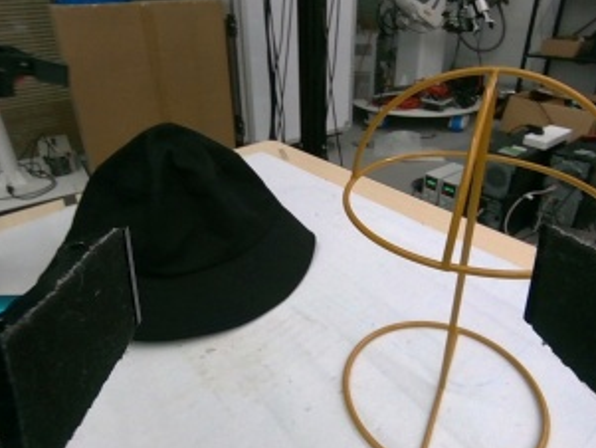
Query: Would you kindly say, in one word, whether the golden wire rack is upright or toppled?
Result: Upright
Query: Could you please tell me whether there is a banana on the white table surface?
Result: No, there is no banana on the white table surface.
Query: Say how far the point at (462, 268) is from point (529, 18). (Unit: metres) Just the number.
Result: 3.6
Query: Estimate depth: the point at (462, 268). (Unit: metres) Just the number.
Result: 0.2
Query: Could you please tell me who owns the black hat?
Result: Sorry, I can't tell.
